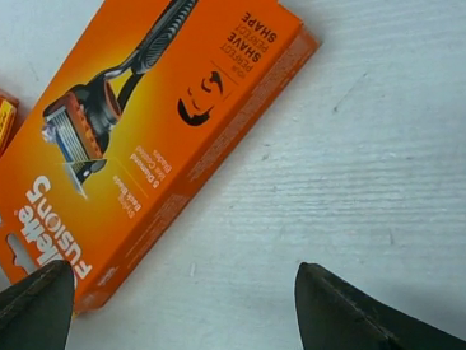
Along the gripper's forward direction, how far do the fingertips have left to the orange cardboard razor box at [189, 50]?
Roughly 4.5 in.
